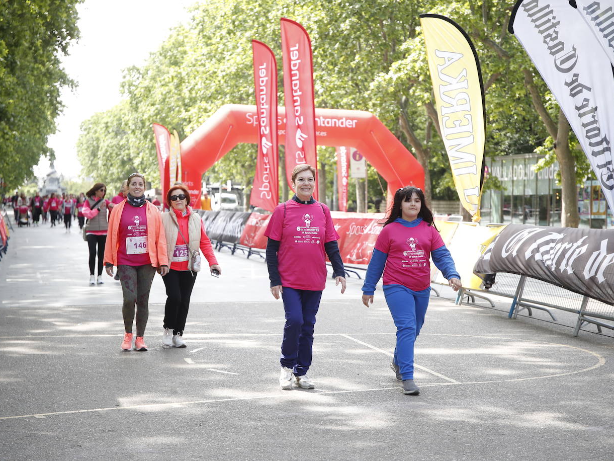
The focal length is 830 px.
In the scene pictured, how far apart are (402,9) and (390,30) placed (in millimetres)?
730

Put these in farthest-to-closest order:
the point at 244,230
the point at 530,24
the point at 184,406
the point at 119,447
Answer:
the point at 244,230 → the point at 530,24 → the point at 184,406 → the point at 119,447

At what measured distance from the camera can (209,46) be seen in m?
40.9

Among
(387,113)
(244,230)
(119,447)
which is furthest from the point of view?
(387,113)

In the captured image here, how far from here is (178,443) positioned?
201 inches

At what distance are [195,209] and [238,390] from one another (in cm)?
2229

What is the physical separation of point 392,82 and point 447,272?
61.7ft

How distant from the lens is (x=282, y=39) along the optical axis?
17386 mm

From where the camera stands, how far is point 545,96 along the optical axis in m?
24.0

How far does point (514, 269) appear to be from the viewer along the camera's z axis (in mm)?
10684

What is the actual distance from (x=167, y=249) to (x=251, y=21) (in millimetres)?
30528

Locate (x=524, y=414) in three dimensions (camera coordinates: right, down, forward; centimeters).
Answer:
(154, 131, 589)

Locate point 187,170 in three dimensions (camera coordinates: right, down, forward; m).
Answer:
(-3.42, -1.72, 23.75)

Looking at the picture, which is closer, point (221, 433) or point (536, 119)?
point (221, 433)

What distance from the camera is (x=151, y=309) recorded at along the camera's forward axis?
459 inches

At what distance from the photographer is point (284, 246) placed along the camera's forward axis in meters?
6.64

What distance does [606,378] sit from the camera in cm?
726

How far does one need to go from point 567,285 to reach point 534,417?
403 cm

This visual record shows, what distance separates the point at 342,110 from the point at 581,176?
23.9 feet

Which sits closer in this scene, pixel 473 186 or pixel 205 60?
pixel 473 186

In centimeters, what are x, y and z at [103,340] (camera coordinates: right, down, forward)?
(-224, 121, 909)

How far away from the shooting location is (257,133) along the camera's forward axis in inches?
941
